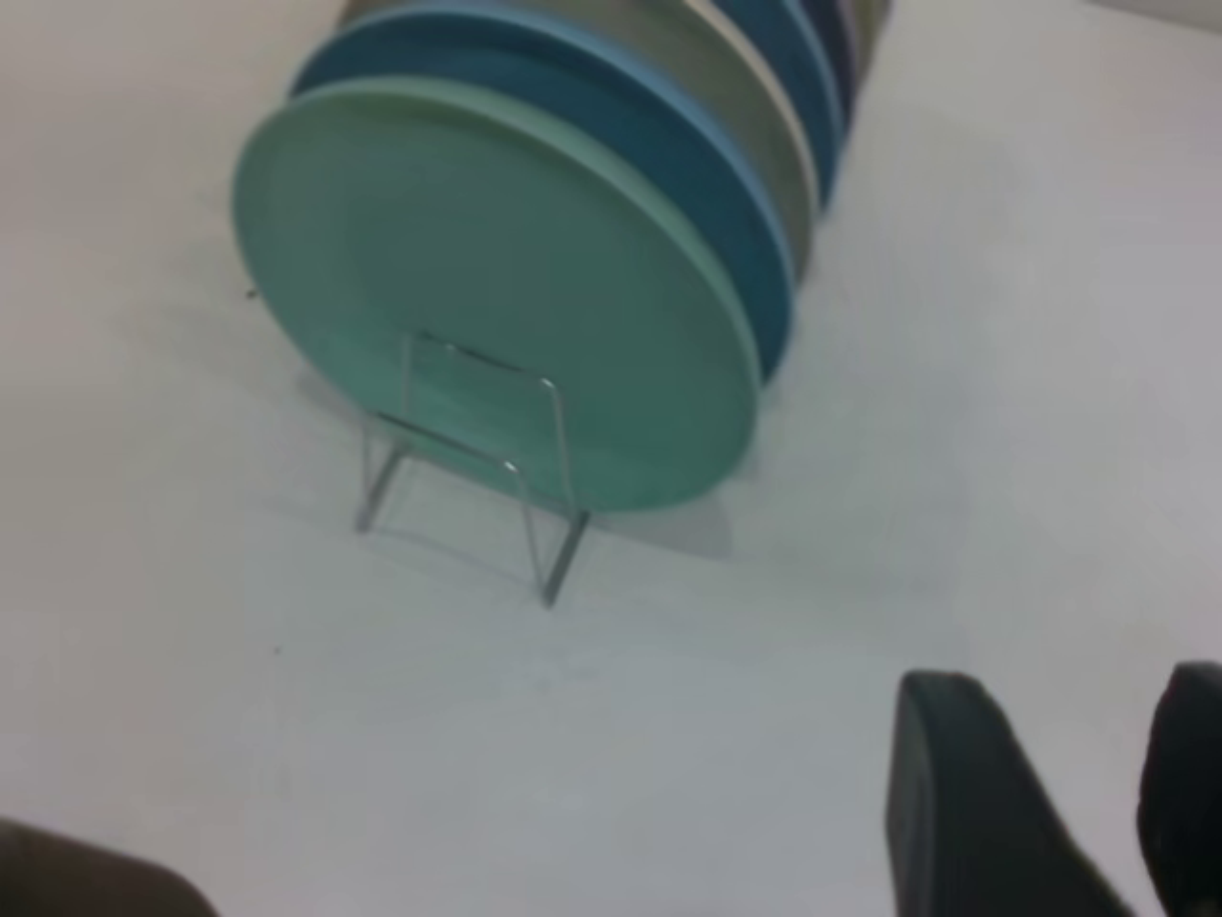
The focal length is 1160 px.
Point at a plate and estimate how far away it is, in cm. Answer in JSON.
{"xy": [409, 205], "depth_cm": 38.0}
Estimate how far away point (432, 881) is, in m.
0.423
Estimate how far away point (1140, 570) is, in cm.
50.0
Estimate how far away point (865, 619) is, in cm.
48.1
